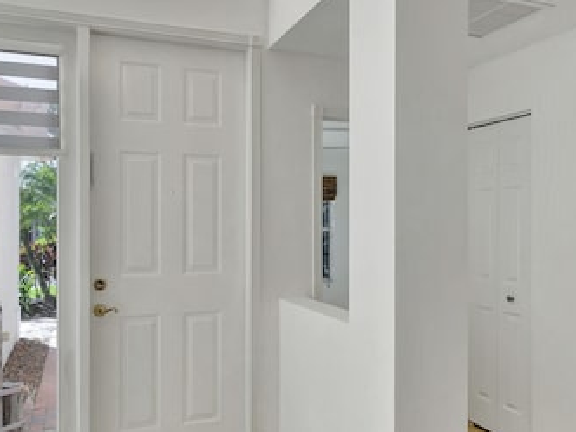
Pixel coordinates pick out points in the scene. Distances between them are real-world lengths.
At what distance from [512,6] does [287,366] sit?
6.98 ft

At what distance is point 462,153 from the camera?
193 centimetres

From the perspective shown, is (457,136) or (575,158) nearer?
(457,136)

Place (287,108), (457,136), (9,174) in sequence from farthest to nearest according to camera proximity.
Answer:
(287,108) > (9,174) > (457,136)

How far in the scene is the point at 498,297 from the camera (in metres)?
3.31

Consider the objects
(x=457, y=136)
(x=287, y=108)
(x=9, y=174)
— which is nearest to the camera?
(x=457, y=136)

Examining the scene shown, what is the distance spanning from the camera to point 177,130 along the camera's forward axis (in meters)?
2.89

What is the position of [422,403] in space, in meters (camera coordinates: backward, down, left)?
(-1.86, 0.66, -0.47)

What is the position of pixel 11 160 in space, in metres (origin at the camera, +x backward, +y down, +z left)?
(-2.60, -0.27, 1.37)

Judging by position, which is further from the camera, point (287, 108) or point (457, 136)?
point (287, 108)

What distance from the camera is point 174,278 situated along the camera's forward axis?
287 cm

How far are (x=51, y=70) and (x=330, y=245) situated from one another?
2153mm

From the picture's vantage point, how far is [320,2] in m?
2.44

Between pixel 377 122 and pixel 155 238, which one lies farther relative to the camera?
pixel 155 238

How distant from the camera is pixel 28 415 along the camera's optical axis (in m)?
2.63

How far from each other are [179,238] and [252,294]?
51cm

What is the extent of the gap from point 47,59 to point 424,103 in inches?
75.0

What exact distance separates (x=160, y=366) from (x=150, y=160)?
1115mm

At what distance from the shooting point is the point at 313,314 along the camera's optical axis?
258 cm

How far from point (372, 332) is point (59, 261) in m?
1.64

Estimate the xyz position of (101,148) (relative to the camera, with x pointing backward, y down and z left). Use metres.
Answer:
(-2.74, -0.35, 0.97)

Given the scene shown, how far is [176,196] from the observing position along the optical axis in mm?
2882

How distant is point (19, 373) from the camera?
2.64m
